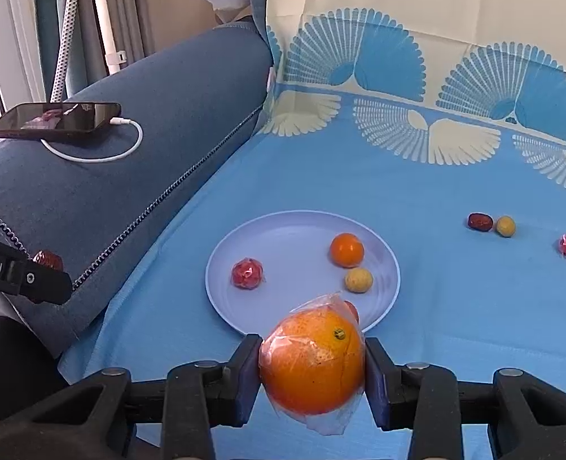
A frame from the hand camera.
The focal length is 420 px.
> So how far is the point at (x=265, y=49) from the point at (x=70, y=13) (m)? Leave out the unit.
0.424
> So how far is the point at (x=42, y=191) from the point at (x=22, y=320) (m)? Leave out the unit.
0.125
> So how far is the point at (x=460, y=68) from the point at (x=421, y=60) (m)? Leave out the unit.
0.072
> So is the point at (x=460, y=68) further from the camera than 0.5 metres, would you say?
Yes.
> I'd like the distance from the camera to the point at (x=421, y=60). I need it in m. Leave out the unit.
0.693
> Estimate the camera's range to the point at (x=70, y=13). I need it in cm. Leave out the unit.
71.2
